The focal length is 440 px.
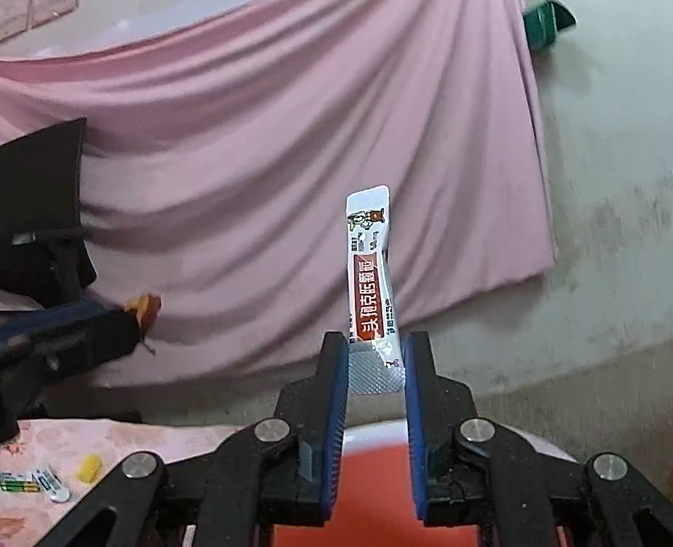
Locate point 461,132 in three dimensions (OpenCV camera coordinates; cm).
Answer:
(31.9, -36.0, 103.6)

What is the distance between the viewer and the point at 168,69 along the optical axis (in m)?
0.977

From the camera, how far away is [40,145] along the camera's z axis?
946 mm

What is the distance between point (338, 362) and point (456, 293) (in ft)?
3.552

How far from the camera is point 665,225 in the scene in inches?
46.49

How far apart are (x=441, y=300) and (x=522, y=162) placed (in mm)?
428

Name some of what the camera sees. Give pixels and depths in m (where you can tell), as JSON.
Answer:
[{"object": "peel", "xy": [144, 309]}, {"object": "yellow scrap", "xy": [88, 469], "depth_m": 0.329}, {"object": "sachet", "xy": [370, 277], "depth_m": 0.132}]

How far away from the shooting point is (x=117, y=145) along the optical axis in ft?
3.357

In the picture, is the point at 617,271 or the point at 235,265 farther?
the point at 617,271

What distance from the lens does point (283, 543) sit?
0.315m

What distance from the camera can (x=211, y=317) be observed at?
1099 mm

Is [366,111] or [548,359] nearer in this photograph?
[366,111]

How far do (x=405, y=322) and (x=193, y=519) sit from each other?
3.597ft

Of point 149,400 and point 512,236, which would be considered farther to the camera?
point 149,400

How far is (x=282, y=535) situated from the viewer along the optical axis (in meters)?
0.315

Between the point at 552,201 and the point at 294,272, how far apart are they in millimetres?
766

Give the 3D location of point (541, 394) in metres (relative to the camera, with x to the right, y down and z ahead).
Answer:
(0.619, 0.382, 1.189)

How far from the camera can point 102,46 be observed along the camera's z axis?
1004mm
